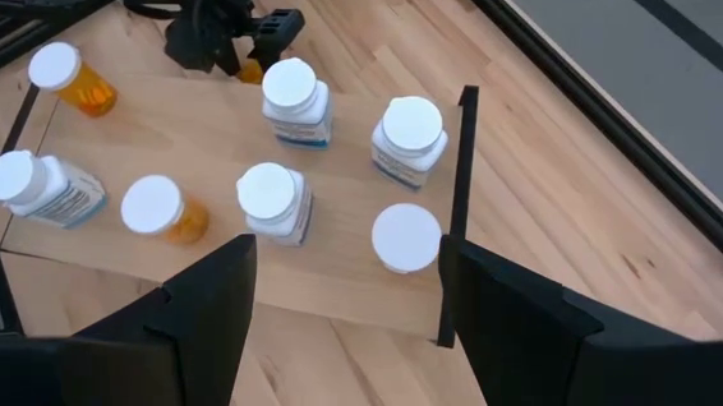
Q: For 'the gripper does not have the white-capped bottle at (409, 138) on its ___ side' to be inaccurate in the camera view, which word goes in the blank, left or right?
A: Right.
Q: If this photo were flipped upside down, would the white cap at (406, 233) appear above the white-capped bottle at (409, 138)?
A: Yes.
